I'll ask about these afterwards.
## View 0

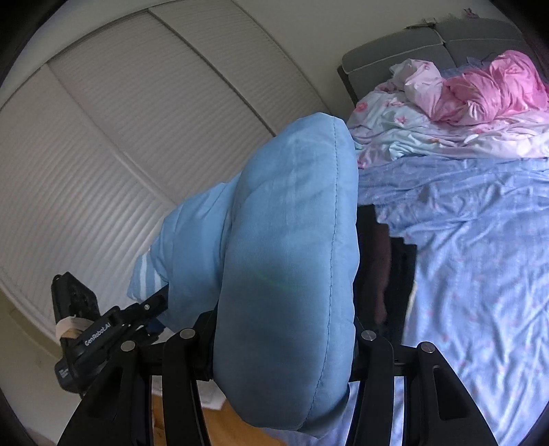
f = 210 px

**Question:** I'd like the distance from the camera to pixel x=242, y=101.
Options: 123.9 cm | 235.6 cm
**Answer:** 123.9 cm

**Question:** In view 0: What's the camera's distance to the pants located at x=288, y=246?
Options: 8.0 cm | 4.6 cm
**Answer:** 8.0 cm

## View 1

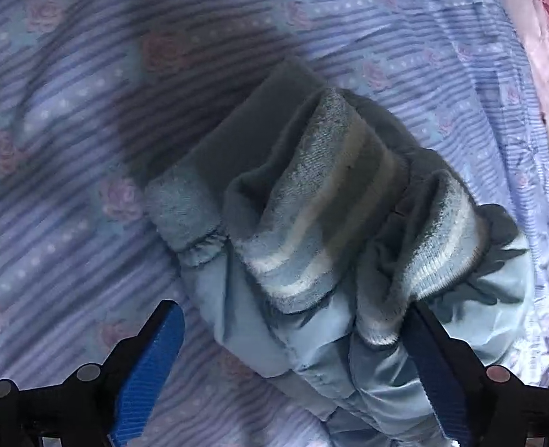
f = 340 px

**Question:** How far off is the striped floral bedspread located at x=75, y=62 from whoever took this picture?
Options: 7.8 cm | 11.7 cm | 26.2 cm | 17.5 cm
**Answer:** 11.7 cm

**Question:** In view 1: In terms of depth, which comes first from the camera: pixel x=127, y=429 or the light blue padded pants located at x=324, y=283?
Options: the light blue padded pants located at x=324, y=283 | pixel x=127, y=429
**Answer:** pixel x=127, y=429

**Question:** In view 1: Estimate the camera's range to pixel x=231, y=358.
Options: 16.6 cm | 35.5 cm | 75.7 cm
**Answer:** 16.6 cm

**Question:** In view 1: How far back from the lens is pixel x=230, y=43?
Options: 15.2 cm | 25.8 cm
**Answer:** 15.2 cm

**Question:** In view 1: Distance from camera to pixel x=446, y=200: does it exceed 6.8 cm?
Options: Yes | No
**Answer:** Yes

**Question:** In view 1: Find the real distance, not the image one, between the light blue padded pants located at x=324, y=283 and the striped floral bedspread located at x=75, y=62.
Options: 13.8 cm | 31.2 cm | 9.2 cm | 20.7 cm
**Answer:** 13.8 cm

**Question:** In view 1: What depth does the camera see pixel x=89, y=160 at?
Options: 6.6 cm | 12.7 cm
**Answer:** 12.7 cm

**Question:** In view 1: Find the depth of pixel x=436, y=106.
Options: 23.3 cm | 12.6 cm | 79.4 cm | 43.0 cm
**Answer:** 23.3 cm

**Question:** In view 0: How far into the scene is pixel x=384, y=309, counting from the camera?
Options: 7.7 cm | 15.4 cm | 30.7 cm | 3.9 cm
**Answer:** 30.7 cm

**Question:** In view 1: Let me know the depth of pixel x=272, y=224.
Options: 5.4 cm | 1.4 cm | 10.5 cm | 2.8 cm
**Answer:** 10.5 cm

